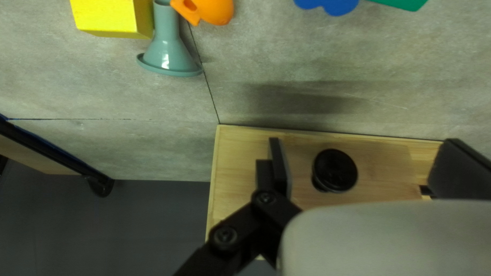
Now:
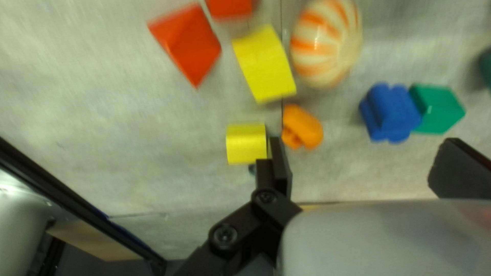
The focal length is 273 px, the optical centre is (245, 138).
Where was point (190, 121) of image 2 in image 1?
out of view
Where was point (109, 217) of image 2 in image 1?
[8, 119]
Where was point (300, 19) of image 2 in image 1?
out of view
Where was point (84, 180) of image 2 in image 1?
out of view
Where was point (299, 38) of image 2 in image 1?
out of view
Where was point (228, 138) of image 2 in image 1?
out of view
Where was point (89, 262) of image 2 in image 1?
[33, 174]
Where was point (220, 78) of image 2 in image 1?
out of view
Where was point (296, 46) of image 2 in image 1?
out of view
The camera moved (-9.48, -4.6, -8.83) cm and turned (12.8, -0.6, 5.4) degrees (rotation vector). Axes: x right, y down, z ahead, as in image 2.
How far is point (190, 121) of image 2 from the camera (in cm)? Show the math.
Same point in image 1: out of view, so can't triangulate
Depth ≈ 28.6 cm
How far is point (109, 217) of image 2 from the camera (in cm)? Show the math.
Same point in image 1: (8, 119)
Lens distortion: small
Corrected for the turn = (8, 119) rotated by (-12.8, 0.6, -5.4) degrees = (11, 203)
Disparity in x = 11 - 109 = -98 px
Pixels from centre = 11 - 245 = -234 px
Depth = (focal length * move right - pixels from centre * move ahead) / disparity = (273 * (-9.48) - (-234) * (-8.83)) / (-98) = (-2588.04 - 2066.22) / (-98) = -4654.26 / (-98) = 47.5 cm
